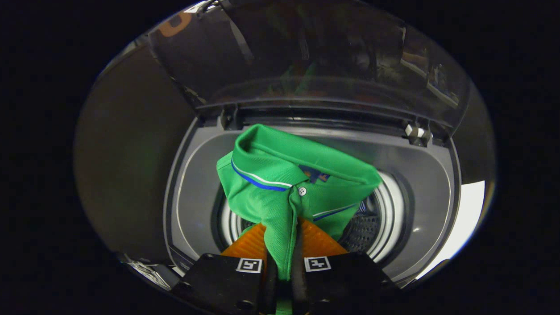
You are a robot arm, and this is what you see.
the surface at (244, 198)-to-surface at (208, 160) depth gap - 0.9 in.
the surface at (303, 232) distance from lens - 4.1 in.
foreground pick, the surface at (267, 227) vs the surface at (212, 137) - The surface at (267, 227).
the surface at (267, 248) z-depth - 3.3 in.
depth reading for the surface at (306, 189) - 5.5 in.
measured distance the surface at (306, 189) to the surface at (303, 232) - 1.9 in.
